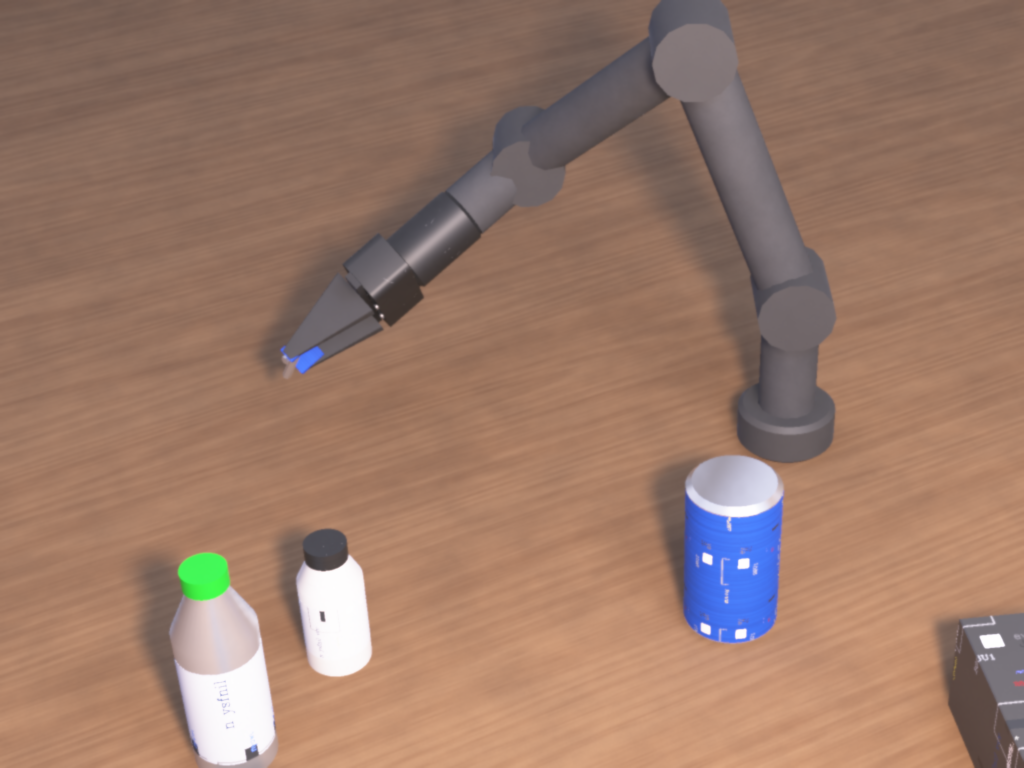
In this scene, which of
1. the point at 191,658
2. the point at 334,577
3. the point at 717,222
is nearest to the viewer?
the point at 191,658

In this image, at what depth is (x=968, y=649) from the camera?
1.111 metres

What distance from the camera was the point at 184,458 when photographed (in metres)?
1.437

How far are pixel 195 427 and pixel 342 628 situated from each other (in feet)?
1.126

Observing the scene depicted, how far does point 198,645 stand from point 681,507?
43.2cm

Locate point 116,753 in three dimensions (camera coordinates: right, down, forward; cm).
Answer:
(-26.4, 24.6, 116.5)

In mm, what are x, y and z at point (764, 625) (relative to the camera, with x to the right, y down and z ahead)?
(176, 169, 1221)

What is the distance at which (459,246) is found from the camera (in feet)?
4.565

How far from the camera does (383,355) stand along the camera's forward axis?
1552 millimetres

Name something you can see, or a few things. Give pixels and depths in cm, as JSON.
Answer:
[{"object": "can", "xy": [732, 548], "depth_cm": 117.2}]

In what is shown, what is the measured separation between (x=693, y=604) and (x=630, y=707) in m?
0.089

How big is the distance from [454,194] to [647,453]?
0.260 meters

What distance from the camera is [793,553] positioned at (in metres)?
1.304

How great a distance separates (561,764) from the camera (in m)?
1.139

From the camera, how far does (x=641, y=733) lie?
1.159 m

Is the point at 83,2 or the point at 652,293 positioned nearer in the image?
the point at 652,293

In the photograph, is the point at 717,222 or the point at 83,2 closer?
the point at 717,222

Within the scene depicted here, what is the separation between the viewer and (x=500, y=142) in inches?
54.80
